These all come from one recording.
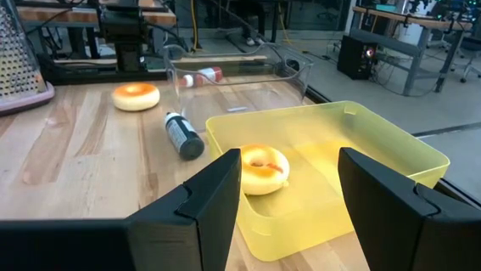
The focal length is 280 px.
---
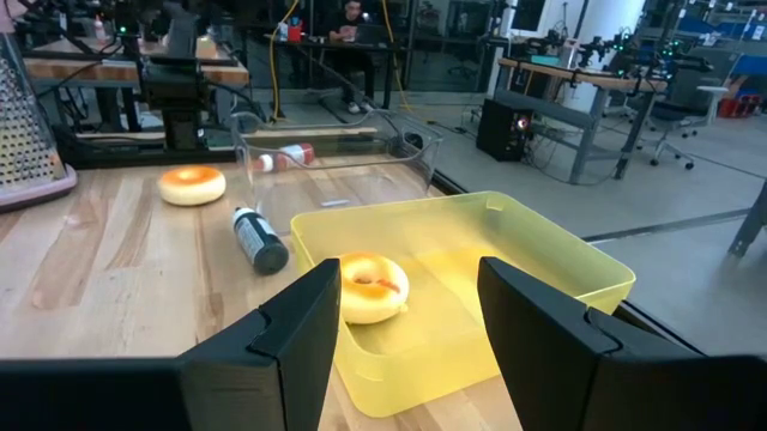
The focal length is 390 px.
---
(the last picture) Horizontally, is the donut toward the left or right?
Left.

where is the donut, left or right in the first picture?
Left.

